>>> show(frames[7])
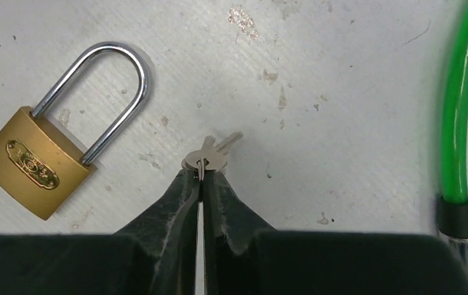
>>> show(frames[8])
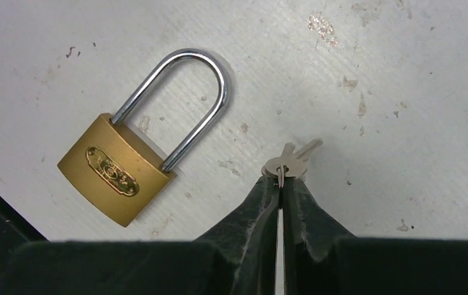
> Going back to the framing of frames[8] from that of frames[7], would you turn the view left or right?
left
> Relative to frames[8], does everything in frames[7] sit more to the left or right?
left
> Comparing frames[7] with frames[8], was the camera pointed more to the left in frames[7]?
no
